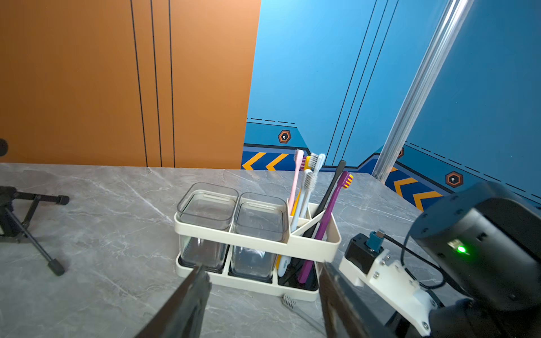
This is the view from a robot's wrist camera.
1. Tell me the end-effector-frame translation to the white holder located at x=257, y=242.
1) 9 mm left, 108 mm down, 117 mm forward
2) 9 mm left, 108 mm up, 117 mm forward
1
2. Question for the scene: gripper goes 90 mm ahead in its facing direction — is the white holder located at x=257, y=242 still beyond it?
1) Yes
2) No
1
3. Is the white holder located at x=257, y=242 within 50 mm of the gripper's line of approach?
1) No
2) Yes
1
